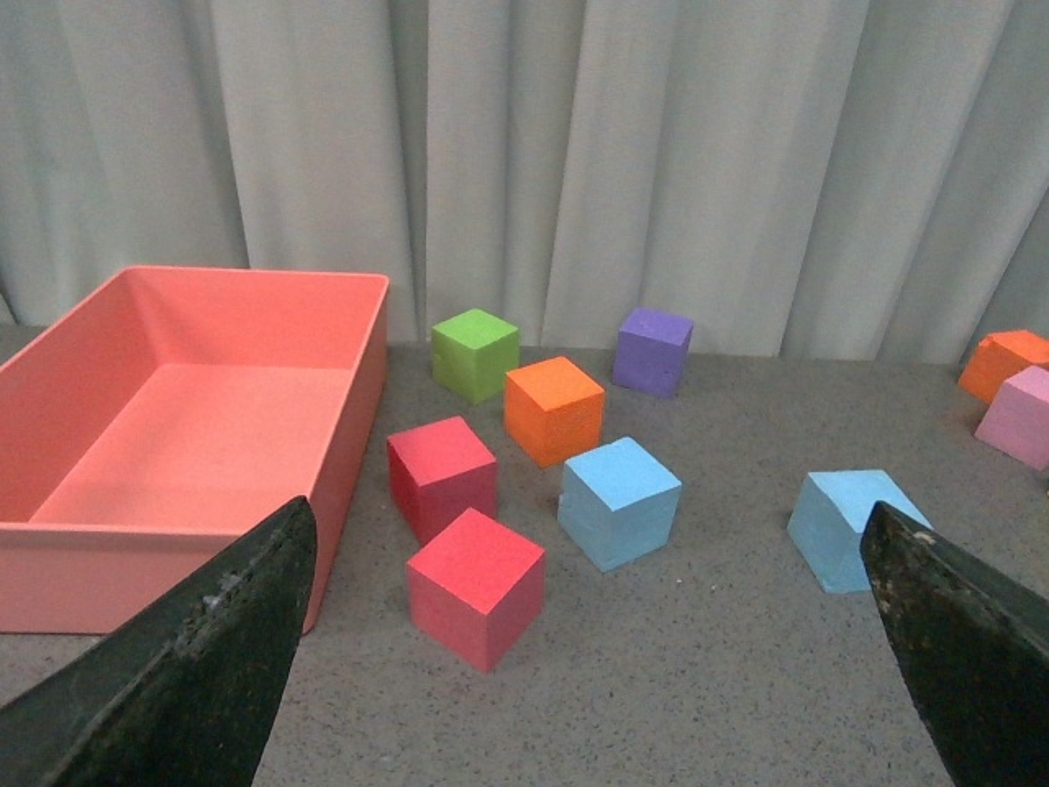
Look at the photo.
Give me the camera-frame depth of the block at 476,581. I'd say 370 millimeters.
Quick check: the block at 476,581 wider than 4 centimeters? Yes.
